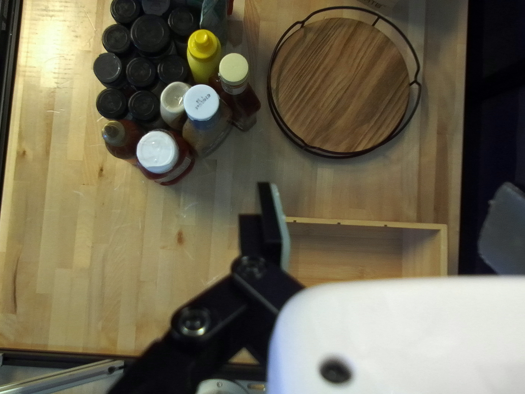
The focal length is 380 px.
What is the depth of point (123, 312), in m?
0.631
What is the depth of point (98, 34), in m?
0.659
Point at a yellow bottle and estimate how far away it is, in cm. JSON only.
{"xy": [203, 43], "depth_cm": 49.9}
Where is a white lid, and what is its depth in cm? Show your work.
Location: (156, 148)
Edges: (141, 138), (174, 165)
Size in the image = √((174 − 141)² + (165 − 138)²) = 43 px
Real size ≈ 5.5 cm
Distance = focal length × real size ÷ size in the image = 380 × 5.5 ÷ 43 = 48.6 cm
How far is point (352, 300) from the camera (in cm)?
8.8
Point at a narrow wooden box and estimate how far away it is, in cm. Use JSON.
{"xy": [343, 249], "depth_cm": 62.7}
